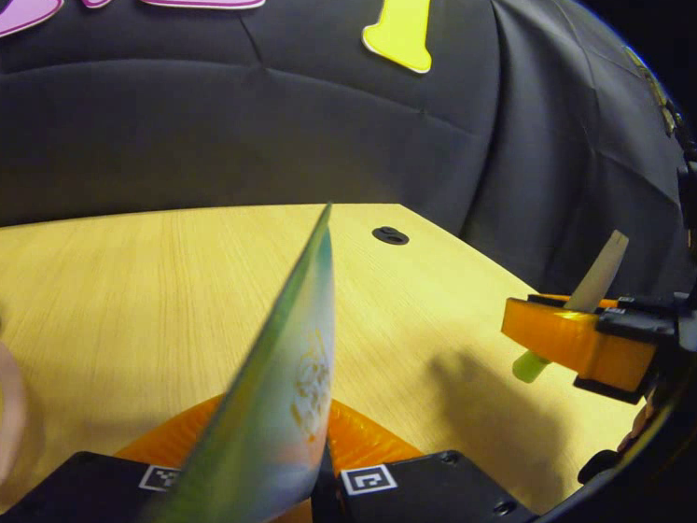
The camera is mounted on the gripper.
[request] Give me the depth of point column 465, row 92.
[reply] About 48.7 centimeters.
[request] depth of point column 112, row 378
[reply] Depth: 14.0 centimeters.
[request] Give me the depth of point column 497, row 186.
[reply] I'd estimate 66.0 centimeters.
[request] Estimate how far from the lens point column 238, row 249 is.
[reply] 32.8 centimeters from the camera.
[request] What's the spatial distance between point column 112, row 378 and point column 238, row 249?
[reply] Approximately 21.9 centimeters.
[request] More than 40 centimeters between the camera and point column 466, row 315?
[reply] nope
